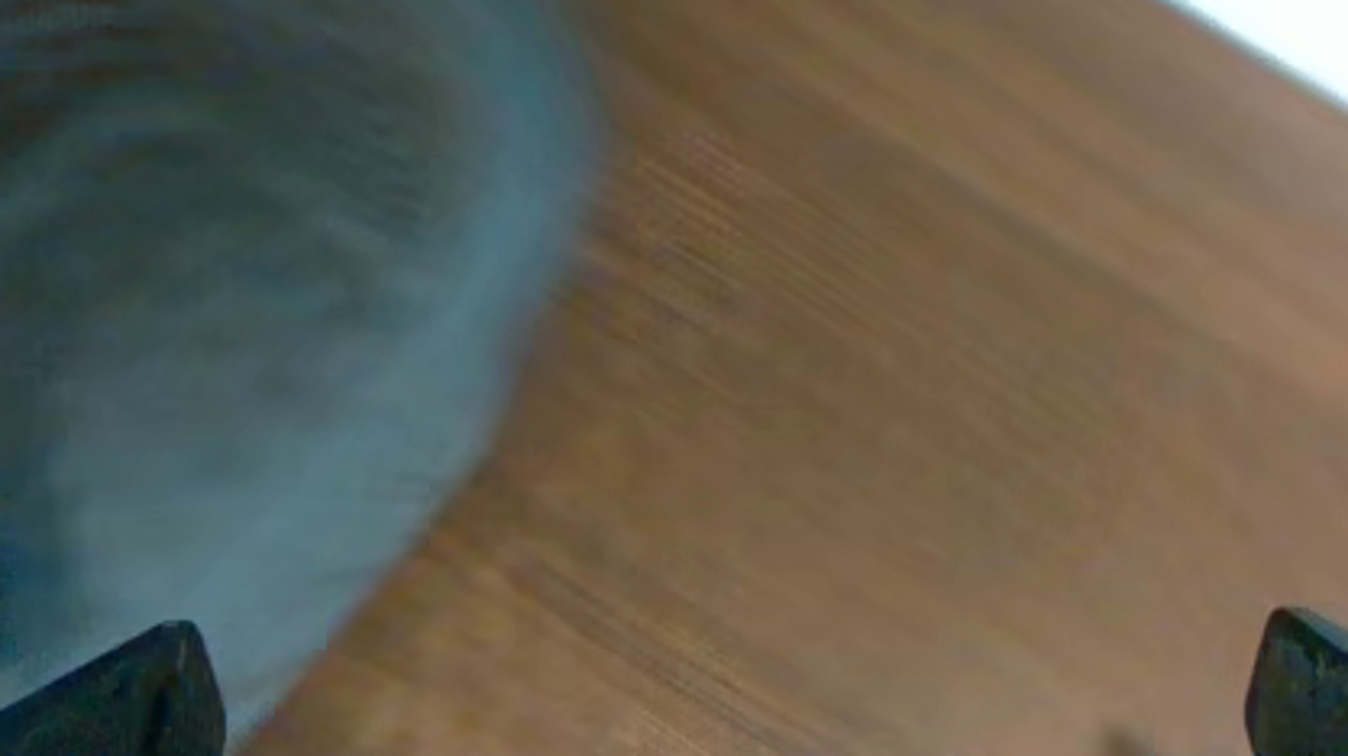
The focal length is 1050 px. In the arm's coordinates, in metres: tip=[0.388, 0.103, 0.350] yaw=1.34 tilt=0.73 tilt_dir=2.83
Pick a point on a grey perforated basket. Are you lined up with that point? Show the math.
Grey perforated basket: at (147, 143)
Going straight down, the gripper lands at: (672, 613)
Offset right in the picture ≈ -0.228 m
Offset up in the picture ≈ 0.189 m
Picture right, in the arm's axes = (cos(yaw), sin(yaw)) = (cos(1.34), sin(1.34)) = (0.229, 0.973)
Picture up, in the arm's axes = (-sin(yaw), cos(yaw)) = (-0.973, 0.229)
Move = offset right × picture right + offset up × picture up = -0.228 × (0.229, 0.973) + 0.189 × (-0.973, 0.229) = (-0.236, -0.179) m
New position = tip + move = (0.388, 0.103) + (-0.236, -0.179) = (0.152, -0.076) m
Length of the move = √((-0.236)² + (-0.179)²) = 0.296 m
Lined up (within 0.02 m)? 0.296 ≥ 0.02, so no
